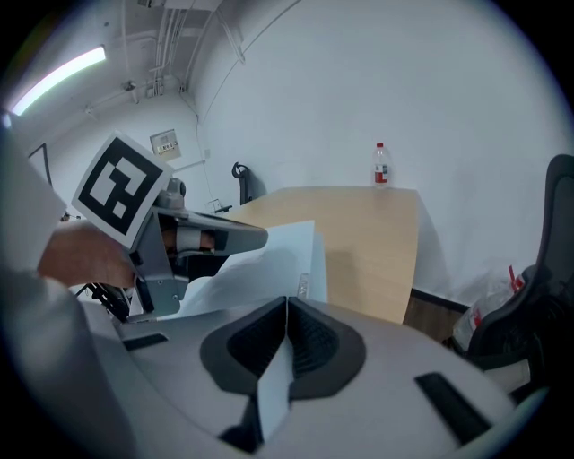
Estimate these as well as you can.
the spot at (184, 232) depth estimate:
107 mm
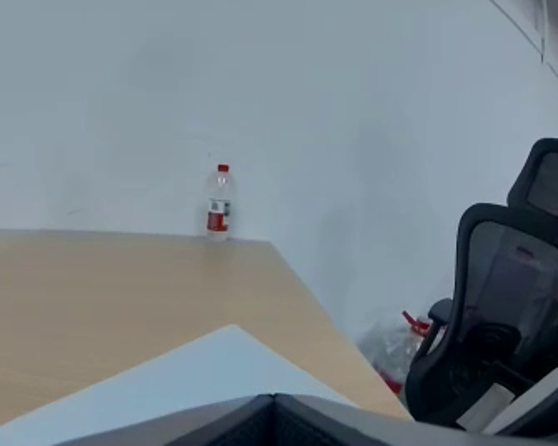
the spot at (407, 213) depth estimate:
980 mm
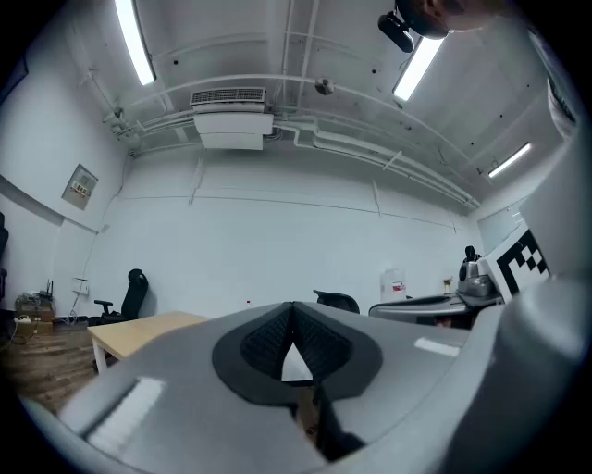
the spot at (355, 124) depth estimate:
1662 mm
